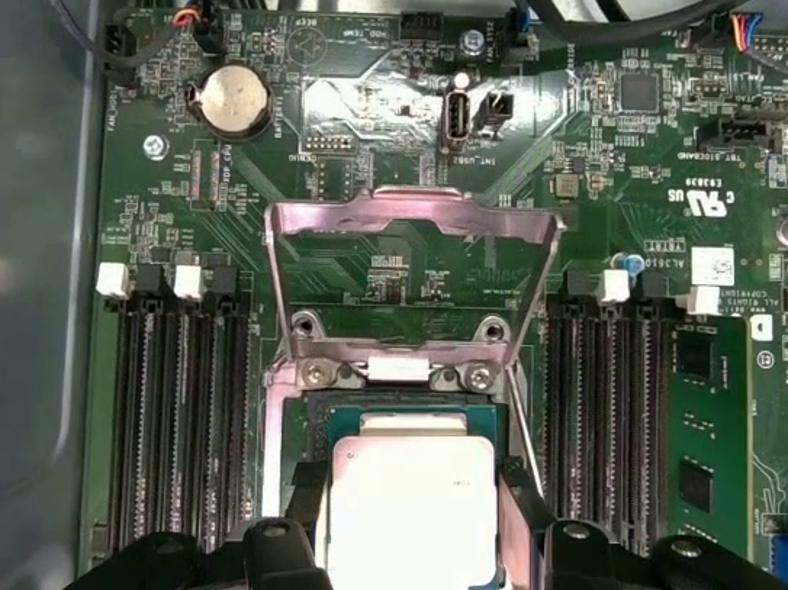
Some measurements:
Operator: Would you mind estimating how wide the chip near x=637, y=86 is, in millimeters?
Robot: About 12mm
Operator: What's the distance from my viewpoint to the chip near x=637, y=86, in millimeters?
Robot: About 175mm
